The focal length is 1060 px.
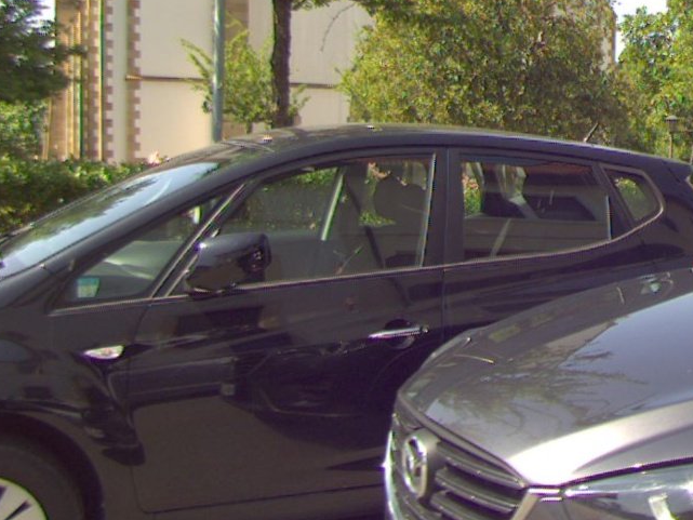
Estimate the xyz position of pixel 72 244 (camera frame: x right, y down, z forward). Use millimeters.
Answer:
(-829, -55, 3704)

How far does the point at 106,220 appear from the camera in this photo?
3.83 meters

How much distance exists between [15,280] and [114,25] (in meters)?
33.8

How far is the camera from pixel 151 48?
120 feet

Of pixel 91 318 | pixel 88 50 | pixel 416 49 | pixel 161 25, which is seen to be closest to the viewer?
pixel 91 318

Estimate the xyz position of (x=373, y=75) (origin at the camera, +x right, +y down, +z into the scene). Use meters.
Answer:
(0.47, -2.93, 17.88)

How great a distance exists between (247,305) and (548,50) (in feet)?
46.4

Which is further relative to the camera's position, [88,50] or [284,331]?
[88,50]

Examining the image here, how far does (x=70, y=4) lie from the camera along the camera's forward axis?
1998 inches

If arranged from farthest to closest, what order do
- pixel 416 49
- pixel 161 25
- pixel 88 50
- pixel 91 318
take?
pixel 88 50 > pixel 161 25 > pixel 416 49 > pixel 91 318

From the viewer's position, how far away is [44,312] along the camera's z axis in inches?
147

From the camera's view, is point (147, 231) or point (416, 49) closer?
point (147, 231)

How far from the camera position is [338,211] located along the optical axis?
537 cm

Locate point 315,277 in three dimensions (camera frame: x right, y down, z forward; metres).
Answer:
(-0.10, 0.05, 3.91)

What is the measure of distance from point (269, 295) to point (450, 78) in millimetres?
12599

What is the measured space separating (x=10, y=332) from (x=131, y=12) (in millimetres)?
33980

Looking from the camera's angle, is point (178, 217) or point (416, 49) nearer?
point (178, 217)

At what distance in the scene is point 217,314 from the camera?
152 inches

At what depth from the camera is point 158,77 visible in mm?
36650

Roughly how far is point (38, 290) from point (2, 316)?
0.16 meters

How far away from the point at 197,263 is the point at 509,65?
44.9 ft

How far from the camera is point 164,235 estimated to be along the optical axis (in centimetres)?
380

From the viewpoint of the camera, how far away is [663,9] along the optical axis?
5578 cm
